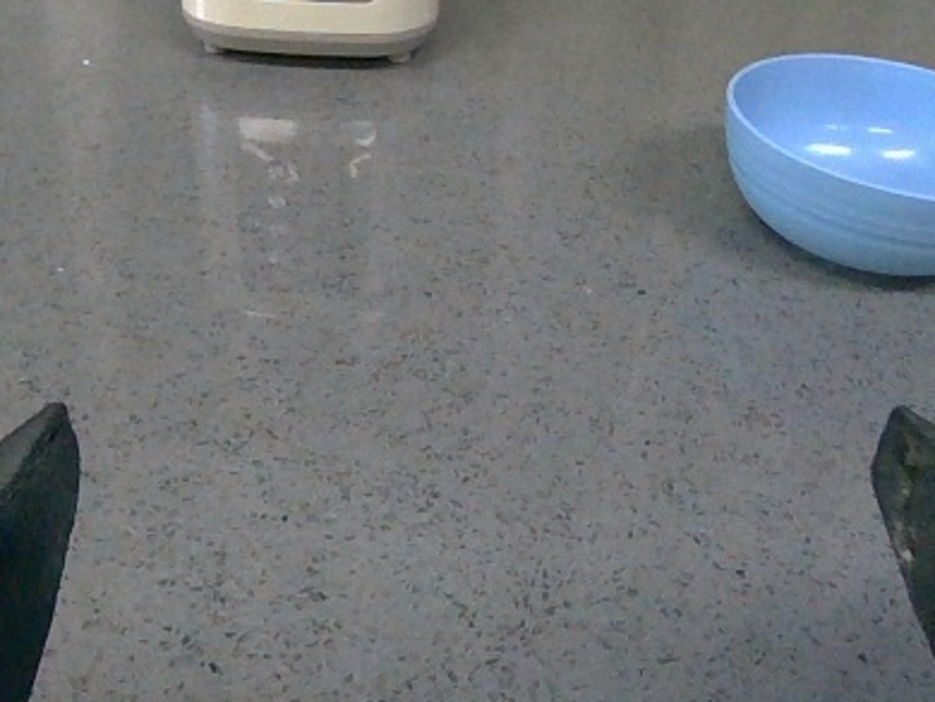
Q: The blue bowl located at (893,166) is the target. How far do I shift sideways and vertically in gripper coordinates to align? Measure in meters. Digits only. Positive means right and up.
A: +0.226, -0.118
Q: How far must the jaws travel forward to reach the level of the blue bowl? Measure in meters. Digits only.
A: 0.313
